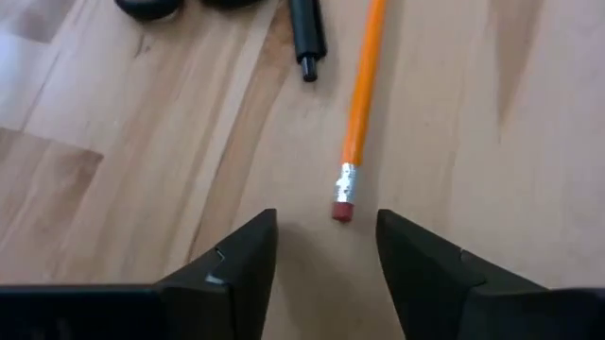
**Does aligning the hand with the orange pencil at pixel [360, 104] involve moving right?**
yes

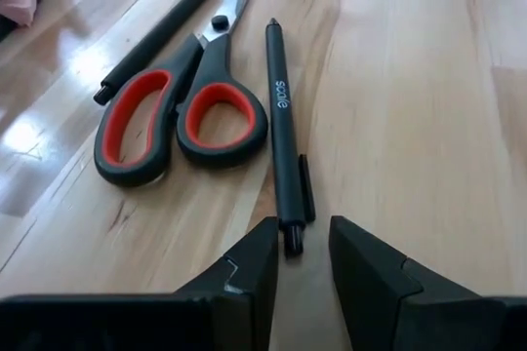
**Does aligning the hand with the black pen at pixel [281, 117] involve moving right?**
no

